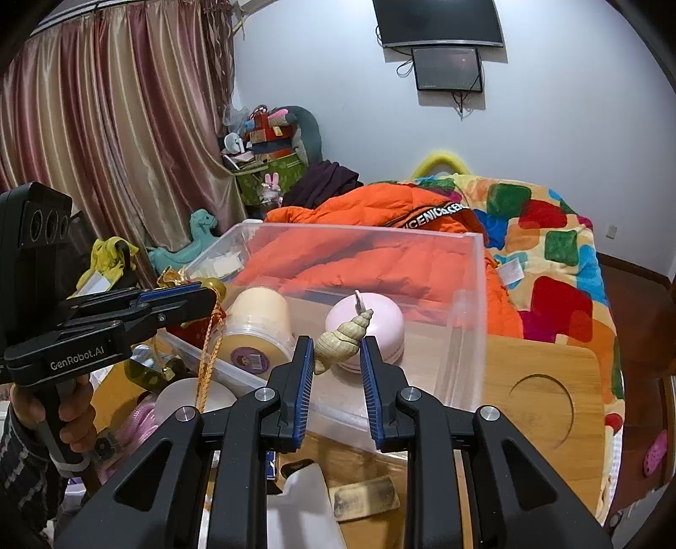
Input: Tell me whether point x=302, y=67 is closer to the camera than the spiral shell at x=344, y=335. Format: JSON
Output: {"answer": false}
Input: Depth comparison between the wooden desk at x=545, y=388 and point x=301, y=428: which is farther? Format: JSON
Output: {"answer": "wooden desk at x=545, y=388"}
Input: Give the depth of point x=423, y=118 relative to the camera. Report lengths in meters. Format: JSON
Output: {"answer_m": 1.327}
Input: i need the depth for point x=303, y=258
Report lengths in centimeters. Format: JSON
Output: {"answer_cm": 27.7}
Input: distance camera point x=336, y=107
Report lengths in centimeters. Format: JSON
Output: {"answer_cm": 154.3}
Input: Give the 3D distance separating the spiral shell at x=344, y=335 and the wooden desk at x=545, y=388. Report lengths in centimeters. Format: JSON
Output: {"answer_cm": 18.2}
